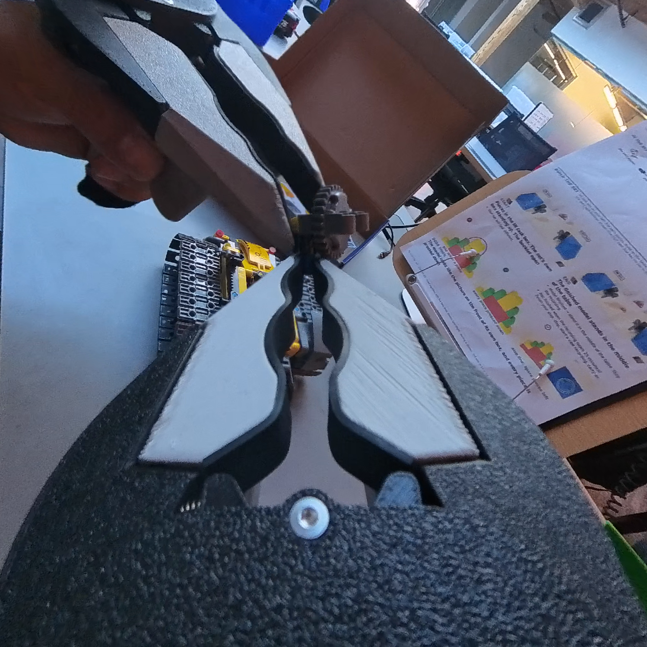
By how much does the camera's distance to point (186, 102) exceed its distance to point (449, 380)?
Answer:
1.4 inches
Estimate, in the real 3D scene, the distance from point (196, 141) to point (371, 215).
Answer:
20.5 inches
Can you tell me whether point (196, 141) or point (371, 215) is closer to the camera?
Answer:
point (196, 141)
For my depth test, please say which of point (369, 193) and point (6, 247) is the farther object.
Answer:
point (369, 193)
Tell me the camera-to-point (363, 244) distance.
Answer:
22.8 inches
